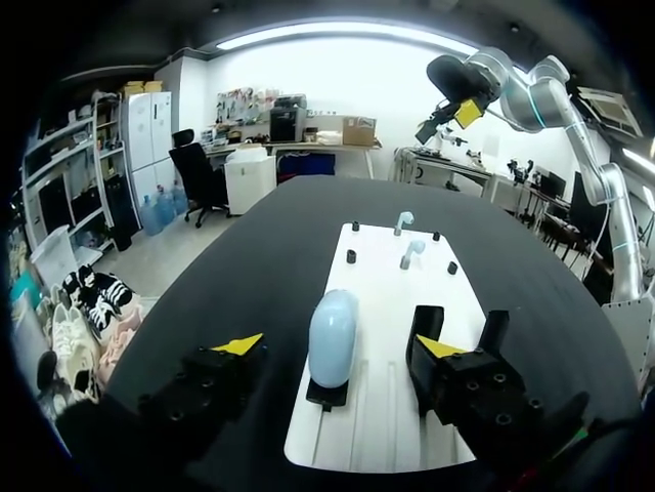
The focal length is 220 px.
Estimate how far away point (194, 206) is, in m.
2.29
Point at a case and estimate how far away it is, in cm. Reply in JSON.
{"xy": [333, 336], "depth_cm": 9.6}
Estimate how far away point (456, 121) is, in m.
0.19
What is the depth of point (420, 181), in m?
2.77
